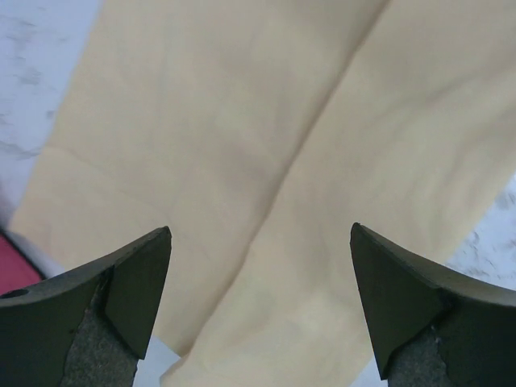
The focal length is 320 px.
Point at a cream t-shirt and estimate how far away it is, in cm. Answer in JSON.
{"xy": [266, 145], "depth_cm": 27.0}
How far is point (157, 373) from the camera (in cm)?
32.8
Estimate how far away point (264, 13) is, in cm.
25.7
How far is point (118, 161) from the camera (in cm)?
31.0
